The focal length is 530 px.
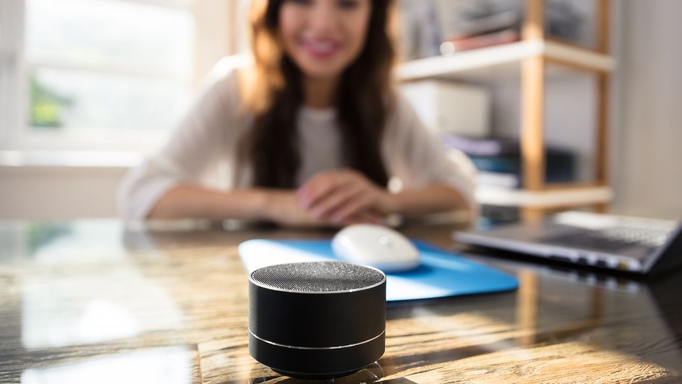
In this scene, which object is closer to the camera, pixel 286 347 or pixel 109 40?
pixel 286 347

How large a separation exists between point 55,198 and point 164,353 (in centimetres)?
219

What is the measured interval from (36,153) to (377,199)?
2.00 metres

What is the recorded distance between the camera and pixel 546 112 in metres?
2.00

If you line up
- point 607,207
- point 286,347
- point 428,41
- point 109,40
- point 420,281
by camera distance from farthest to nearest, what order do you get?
1. point 109,40
2. point 428,41
3. point 607,207
4. point 420,281
5. point 286,347

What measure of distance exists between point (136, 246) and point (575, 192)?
1494 millimetres

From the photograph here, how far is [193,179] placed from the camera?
130 centimetres

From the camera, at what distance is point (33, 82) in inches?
93.5

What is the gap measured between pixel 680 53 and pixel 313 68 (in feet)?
4.02

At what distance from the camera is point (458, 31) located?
195 cm

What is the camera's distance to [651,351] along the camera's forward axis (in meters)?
0.30

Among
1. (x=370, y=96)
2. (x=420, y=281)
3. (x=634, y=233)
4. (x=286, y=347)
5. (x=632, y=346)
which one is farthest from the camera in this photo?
(x=370, y=96)

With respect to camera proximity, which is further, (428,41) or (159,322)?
(428,41)

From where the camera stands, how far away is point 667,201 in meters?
1.72

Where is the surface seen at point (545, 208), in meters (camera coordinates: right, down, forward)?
(0.66, 0.05, 1.68)

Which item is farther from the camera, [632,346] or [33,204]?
[33,204]

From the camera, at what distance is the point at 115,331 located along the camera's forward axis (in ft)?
1.10

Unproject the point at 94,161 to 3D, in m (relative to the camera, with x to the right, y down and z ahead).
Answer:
(-1.06, -0.13, 2.31)

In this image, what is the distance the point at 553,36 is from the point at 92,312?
1714 mm

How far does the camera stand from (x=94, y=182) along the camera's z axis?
89.1 inches

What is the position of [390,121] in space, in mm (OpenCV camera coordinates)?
(139, -195, 1472)

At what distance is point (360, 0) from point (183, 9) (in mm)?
1676

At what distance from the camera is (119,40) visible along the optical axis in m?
2.54
